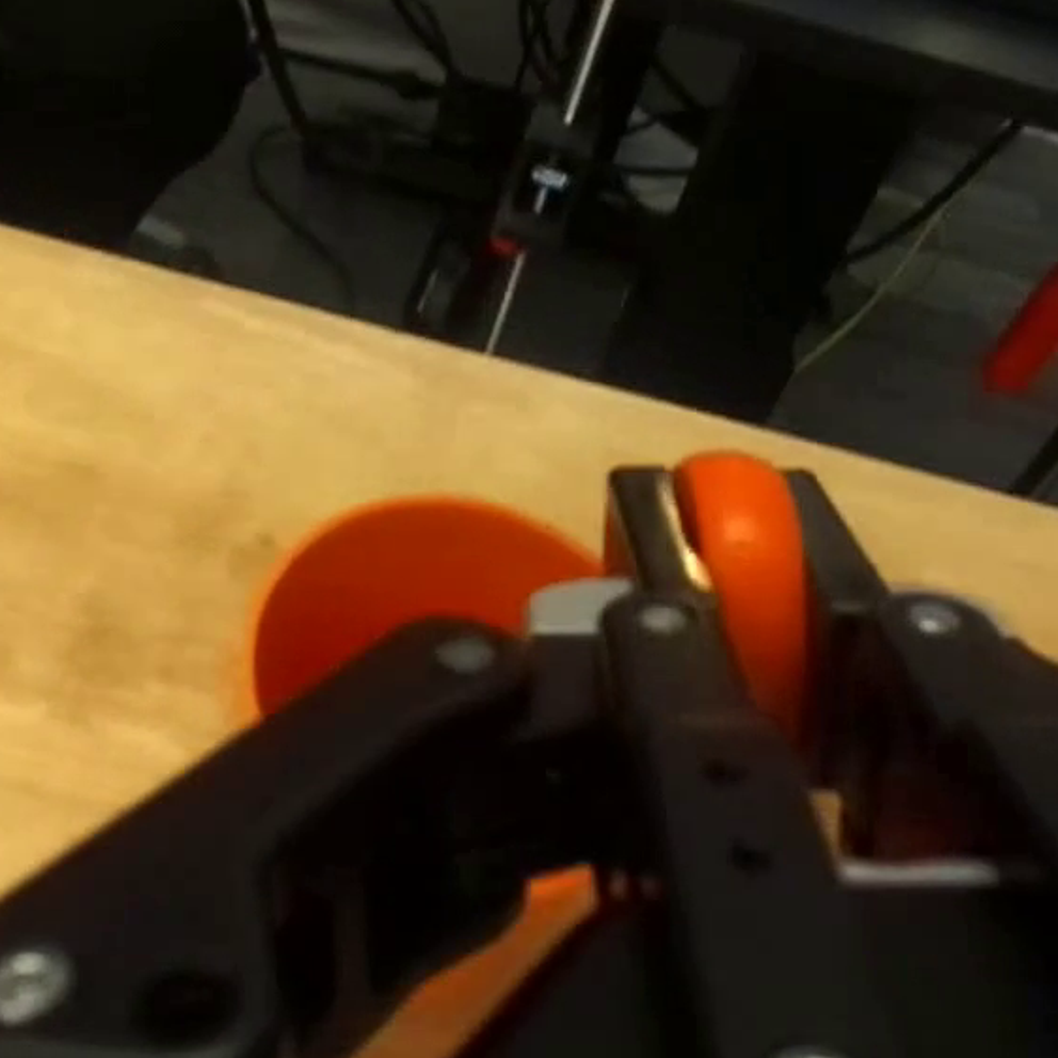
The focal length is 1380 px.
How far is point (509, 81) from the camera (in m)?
1.664
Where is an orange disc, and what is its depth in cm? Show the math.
Position in the image: (727, 484)
Opposite edges: (715, 452), (805, 685)
Span in the image = sqrt((805 - 715)^2 + (685 - 452)^2) = 250 px
Physical span ≈ 2.9 cm
Depth = focal length * physical span / span in the image = 1380 * 2.9 / 250 = 16.0 cm
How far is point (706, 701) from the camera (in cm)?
11.0
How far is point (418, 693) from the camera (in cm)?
11.4
